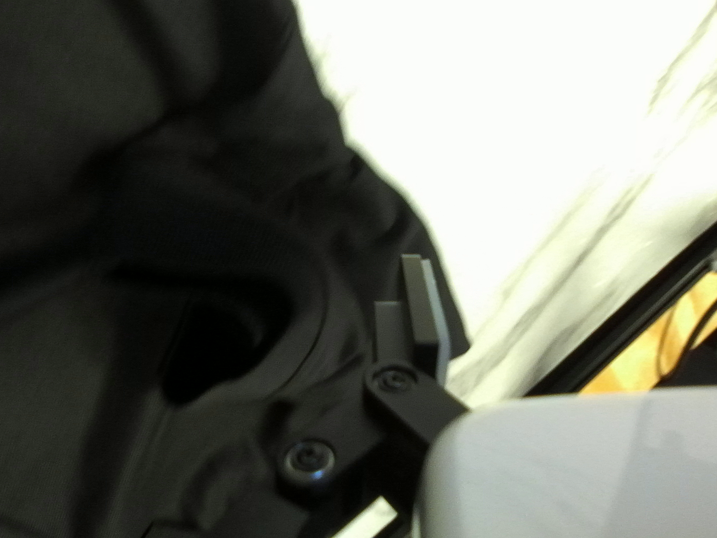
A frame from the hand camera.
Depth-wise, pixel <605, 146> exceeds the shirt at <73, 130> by 118 millimetres.
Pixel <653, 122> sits 285 millimetres from the camera.
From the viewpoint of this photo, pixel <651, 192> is 315 millimetres away.
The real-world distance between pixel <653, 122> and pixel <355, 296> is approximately 187 millimetres.
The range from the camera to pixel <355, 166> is 202 millimetres.
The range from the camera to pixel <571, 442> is 70 millimetres.
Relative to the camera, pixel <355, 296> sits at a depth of 231 millimetres.
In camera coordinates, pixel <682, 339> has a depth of 445 millimetres.
